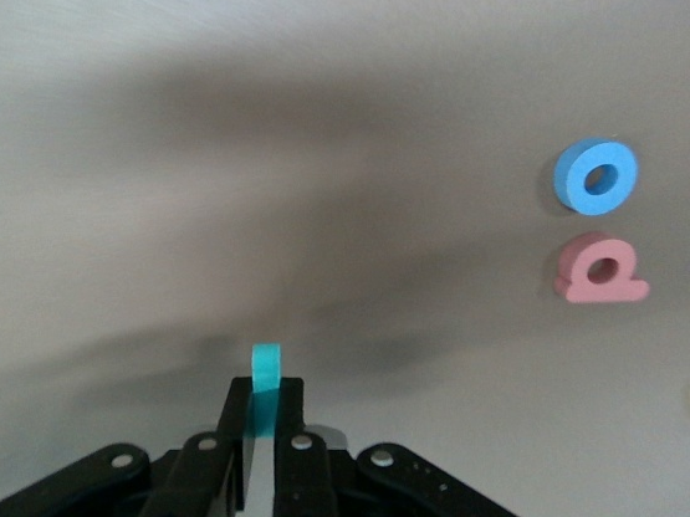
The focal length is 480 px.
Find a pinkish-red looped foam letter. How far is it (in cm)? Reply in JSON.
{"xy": [597, 250], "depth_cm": 16.7}
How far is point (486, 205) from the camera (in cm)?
16.3
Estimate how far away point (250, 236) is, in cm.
15.8
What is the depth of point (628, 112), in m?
0.157
